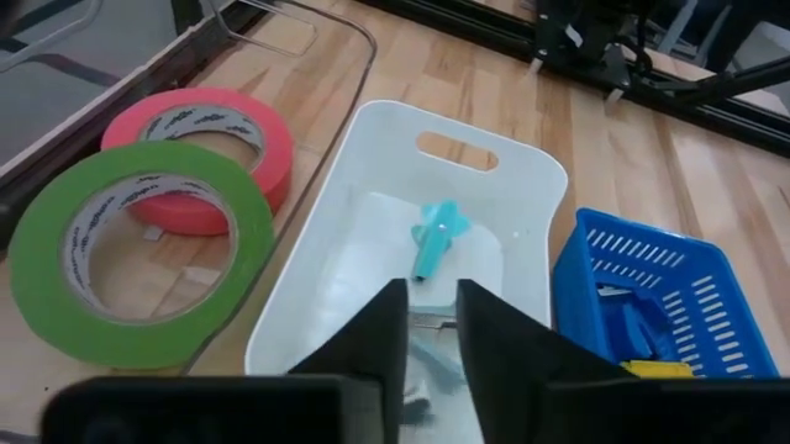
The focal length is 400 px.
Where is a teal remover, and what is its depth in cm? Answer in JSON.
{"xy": [433, 241], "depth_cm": 25.5}
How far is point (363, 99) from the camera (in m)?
0.38
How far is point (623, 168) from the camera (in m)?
0.41
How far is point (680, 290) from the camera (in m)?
0.29
